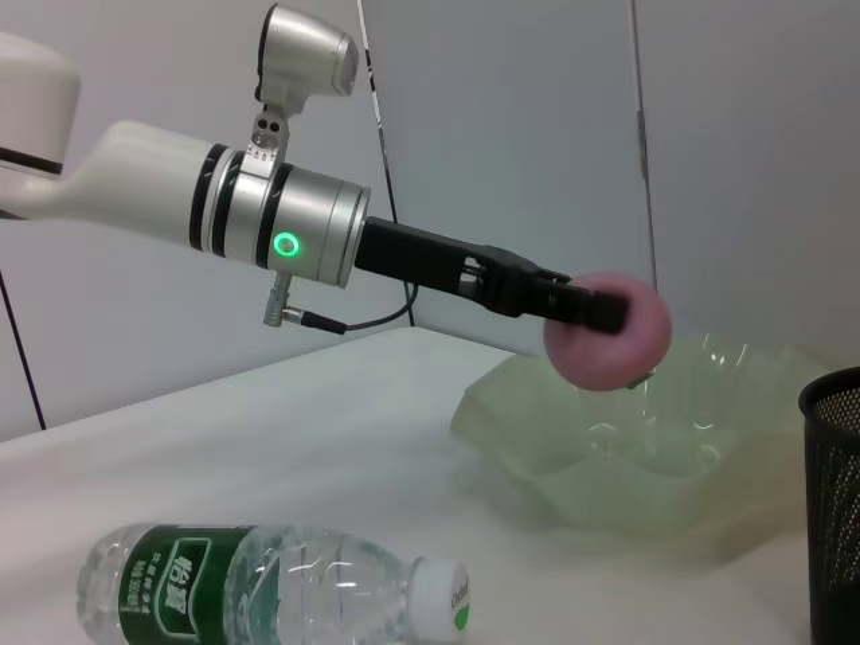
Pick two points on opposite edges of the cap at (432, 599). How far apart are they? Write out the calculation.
Physical span ≈ 2.6 cm
Endpoints: (409, 599), (469, 599)
Span in pixels = 469 - 409 = 60 px
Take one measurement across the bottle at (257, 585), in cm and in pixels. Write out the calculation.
Physical span ≈ 18.0 cm
Endpoints: (78, 585), (468, 585)
Span in pixels = 468 - 78 = 390 px
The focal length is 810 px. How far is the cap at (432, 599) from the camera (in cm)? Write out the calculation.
Depth = focal length · physical span / span in pixels = 810 · 2.6 / 60 = 35.1 cm
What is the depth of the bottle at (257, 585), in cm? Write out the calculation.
Depth = focal length · physical span / span in pixels = 810 · 18.0 / 390 = 37.4 cm
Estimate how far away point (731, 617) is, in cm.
35.7
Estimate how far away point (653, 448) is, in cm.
53.0
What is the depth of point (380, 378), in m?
0.772
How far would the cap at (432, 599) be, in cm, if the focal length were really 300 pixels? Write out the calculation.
Depth = focal length · physical span / span in pixels = 300 · 2.6 / 60 = 13.0 cm
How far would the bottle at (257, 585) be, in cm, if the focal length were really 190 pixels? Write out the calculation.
Depth = focal length · physical span / span in pixels = 190 · 18.0 / 390 = 8.8 cm
